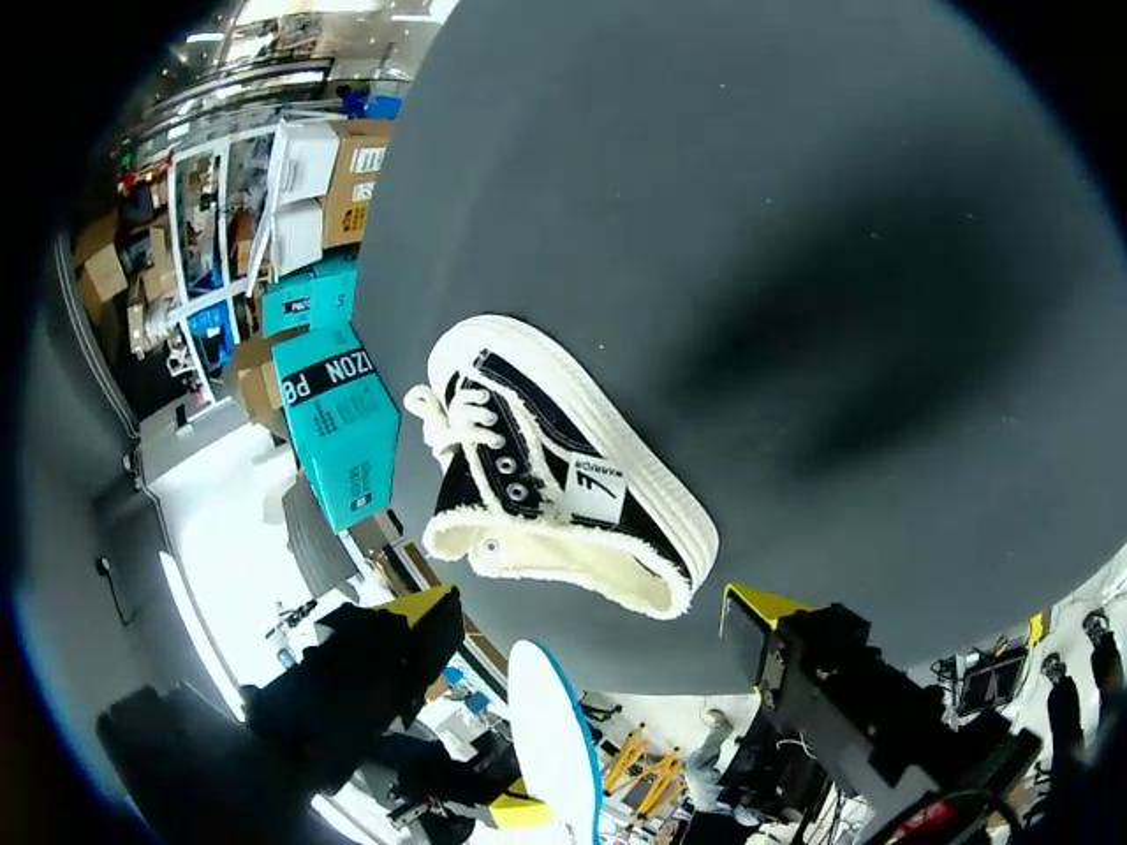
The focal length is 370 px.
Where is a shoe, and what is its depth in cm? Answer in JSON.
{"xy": [564, 472], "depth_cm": 21.0}
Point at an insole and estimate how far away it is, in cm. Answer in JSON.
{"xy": [555, 742], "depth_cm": 16.5}
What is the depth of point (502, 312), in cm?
26.8
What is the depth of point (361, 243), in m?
0.388
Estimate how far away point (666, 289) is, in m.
0.184
